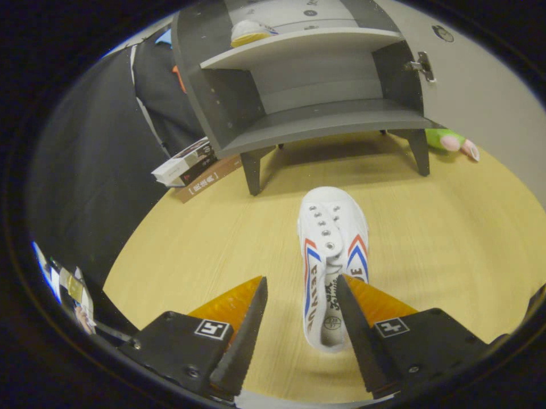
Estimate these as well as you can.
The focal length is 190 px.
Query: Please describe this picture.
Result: A gripper with orange and black fingers reaches toward a white shoe with red and blue stripes on a wooden table, with a grey cabinet beyond it.
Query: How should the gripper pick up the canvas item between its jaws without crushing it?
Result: Close gently on its sides and lift slowly, since the fabric can be squashed.
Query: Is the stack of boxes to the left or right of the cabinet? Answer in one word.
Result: Left
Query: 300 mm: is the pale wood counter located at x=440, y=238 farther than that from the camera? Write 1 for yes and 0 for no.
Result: 0
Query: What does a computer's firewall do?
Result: It monitors network traffic and blocks connections that aren't allowed.
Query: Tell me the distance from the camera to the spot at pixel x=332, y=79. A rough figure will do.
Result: 373 mm
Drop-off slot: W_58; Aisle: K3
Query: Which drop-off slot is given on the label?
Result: The drop-off slot is W_58.
